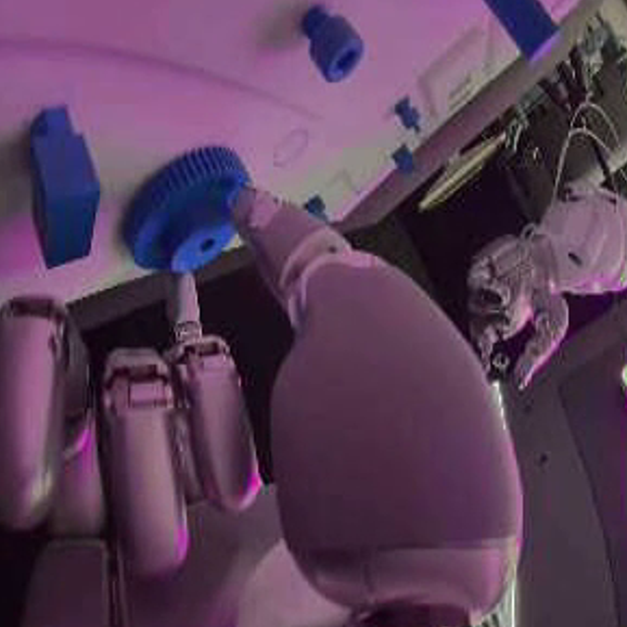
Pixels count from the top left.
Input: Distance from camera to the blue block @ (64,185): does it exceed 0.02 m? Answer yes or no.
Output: Yes.
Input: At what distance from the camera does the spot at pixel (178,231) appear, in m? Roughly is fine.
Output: 0.11 m.
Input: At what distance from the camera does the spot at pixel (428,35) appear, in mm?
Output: That's 128 mm.
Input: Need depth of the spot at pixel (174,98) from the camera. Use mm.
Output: Its depth is about 75 mm.
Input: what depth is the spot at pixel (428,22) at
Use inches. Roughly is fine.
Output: I'd estimate 5 in.
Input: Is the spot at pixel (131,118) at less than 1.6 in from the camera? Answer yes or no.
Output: No.
